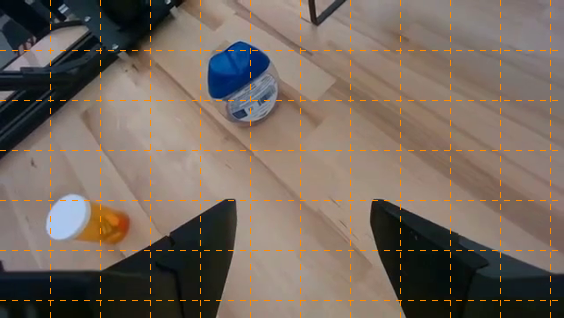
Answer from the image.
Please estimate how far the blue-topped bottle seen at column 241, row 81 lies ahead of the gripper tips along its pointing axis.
about 19.2 centimeters
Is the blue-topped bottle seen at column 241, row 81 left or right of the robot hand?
left
